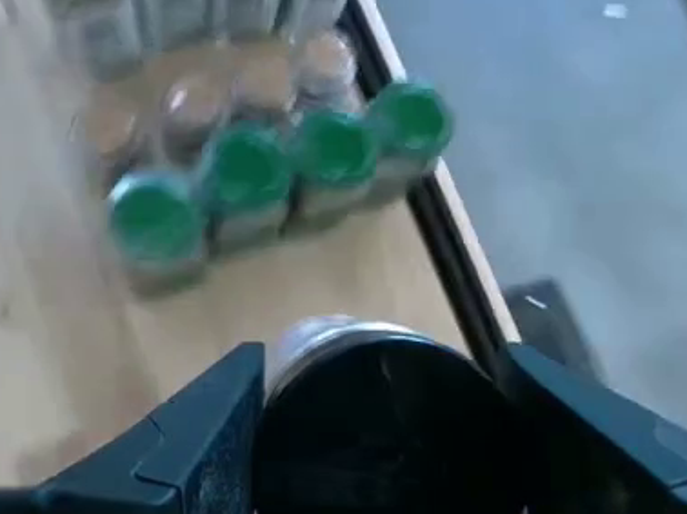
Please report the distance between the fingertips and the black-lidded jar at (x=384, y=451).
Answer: 22 mm
